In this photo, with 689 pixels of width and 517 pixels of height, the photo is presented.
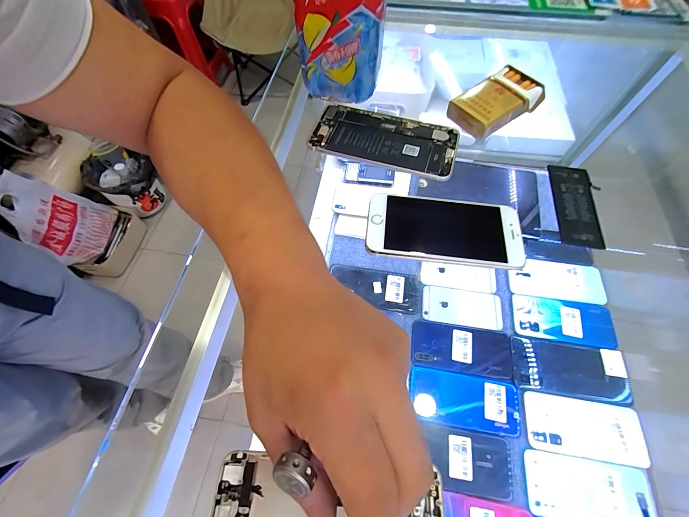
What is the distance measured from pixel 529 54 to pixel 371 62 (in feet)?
2.411

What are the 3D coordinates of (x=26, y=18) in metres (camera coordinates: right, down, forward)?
(-0.197, -0.149, 0.185)

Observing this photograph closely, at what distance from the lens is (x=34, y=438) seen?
60.7cm

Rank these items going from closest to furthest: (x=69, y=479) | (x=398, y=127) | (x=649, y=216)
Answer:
(x=398, y=127) < (x=649, y=216) < (x=69, y=479)

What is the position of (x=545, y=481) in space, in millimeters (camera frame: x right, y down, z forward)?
(270, 299, 401)

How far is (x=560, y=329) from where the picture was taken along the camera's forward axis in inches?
19.52

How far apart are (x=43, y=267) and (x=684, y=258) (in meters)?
1.167

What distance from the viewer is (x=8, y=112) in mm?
1025

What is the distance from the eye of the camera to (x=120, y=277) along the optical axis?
126.0cm

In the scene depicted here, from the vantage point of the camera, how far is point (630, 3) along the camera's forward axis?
0.476 m

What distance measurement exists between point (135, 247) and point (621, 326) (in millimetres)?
1586

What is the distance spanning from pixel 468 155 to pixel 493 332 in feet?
1.365

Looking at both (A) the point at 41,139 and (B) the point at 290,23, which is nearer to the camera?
(A) the point at 41,139

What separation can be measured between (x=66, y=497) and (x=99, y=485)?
19.4 centimetres

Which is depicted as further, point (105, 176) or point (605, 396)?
point (105, 176)

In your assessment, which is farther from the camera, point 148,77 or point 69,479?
point 69,479

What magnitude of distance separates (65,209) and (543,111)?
5.390 feet

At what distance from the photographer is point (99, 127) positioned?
0.811 ft

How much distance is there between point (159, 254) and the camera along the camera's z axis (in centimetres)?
130.9

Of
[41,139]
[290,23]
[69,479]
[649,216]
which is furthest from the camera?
[290,23]

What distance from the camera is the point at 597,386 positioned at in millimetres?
458

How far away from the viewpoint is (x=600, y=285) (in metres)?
0.531

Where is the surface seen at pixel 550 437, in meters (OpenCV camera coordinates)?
(0.293, 0.256, 0.425)
